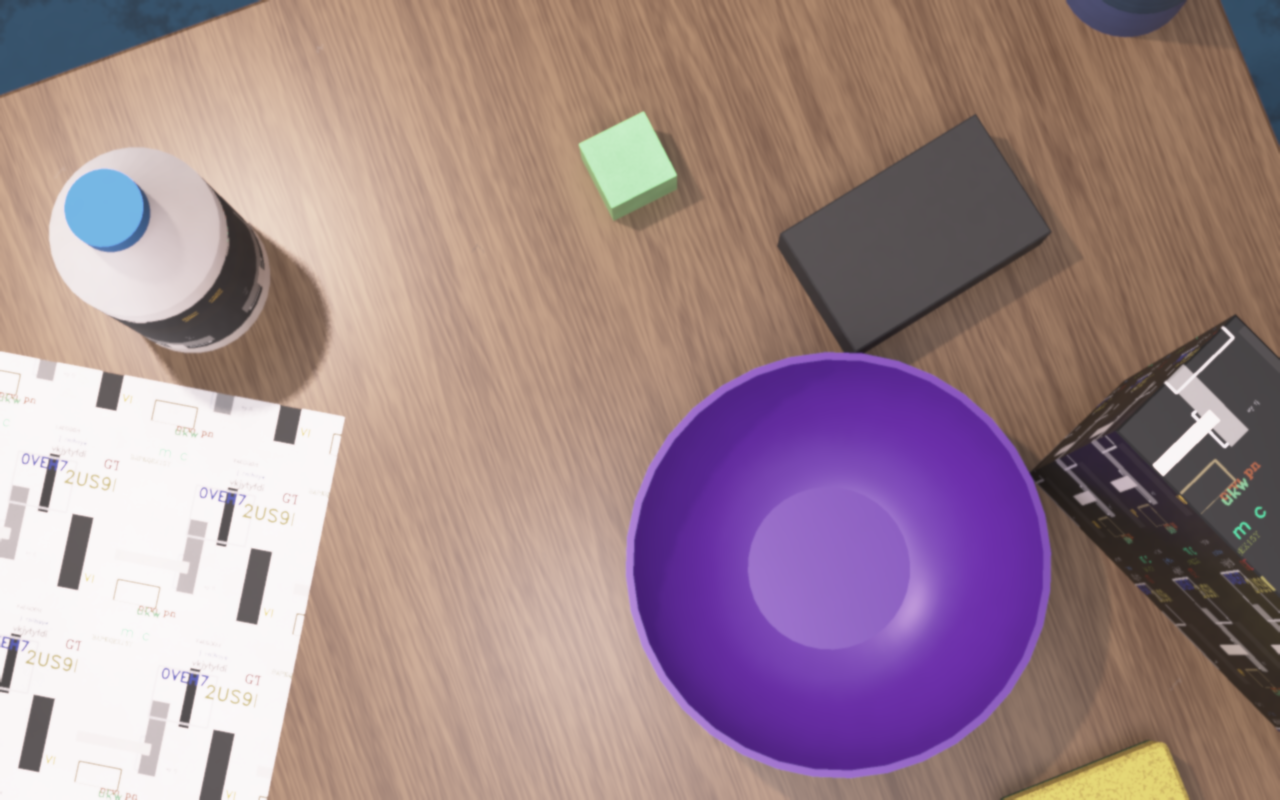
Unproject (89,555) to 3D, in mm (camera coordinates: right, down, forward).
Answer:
(-244, 69, 1065)

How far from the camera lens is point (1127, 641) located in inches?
41.53

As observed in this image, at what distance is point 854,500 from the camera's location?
1059mm

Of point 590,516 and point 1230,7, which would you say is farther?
point 1230,7

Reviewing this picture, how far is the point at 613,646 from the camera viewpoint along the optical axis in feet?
3.47

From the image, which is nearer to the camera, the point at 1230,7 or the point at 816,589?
the point at 816,589

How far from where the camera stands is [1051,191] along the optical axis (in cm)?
107.6

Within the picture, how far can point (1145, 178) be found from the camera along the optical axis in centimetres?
107.6

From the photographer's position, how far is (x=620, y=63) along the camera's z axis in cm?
108.5

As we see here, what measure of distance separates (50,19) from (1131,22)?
104.7 cm

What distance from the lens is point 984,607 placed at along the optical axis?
1033 mm

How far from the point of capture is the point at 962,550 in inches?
41.17

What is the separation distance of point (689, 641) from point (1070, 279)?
0.24 meters

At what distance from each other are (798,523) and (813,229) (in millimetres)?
130

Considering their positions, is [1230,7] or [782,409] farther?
[1230,7]

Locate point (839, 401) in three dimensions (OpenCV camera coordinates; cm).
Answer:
(8.6, 0.1, 103.9)

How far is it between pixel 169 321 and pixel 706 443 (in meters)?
0.23
